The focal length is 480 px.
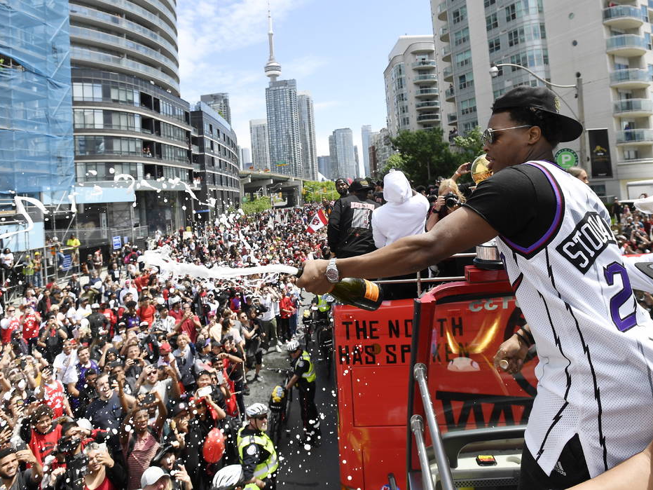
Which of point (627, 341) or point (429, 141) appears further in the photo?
point (429, 141)

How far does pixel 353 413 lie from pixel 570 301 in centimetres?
218

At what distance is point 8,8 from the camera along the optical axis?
73.0 feet

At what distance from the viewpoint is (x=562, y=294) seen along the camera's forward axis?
1.55m

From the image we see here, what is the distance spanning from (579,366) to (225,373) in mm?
7774

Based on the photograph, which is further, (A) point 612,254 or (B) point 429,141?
(B) point 429,141

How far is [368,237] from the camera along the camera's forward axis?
504cm

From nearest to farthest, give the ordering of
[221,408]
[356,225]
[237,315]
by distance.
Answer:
[356,225] → [221,408] → [237,315]

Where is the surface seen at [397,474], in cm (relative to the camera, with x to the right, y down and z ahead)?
(50, 161, 336)

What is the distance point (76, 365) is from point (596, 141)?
33.0 meters

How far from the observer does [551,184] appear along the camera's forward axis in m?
1.55

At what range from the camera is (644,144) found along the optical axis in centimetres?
4175

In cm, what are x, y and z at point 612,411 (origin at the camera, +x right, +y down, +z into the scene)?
(91, 53, 151)

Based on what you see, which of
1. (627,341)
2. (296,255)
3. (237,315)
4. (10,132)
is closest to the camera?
(627,341)

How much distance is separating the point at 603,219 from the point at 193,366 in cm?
788

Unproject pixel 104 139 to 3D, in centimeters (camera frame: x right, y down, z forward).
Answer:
(-2416, -1142, 5257)

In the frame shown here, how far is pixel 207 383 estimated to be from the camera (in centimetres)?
729

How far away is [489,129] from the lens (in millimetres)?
1916

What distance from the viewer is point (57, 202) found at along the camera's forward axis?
2777cm

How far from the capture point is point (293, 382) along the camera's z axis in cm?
849

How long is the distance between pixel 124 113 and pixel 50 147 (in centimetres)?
3043

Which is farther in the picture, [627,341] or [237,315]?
[237,315]

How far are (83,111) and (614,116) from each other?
2050 inches
